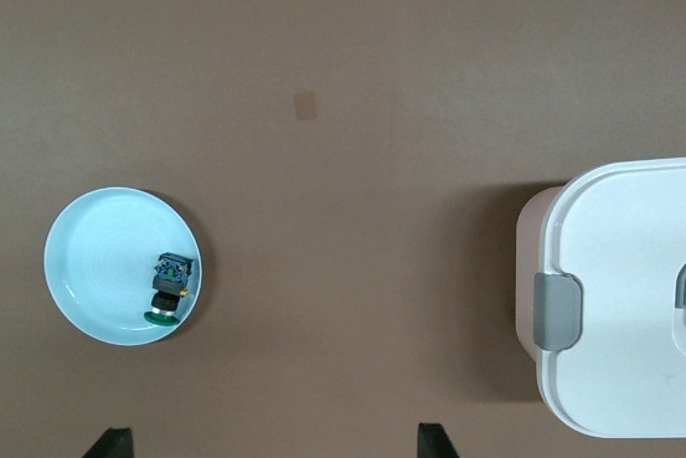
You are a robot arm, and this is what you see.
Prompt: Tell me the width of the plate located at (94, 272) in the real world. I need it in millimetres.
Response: 187

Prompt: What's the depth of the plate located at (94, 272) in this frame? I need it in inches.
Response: 22.5

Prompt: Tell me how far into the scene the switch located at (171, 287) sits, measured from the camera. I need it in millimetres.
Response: 537

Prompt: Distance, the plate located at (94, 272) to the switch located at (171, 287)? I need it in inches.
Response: 4.3

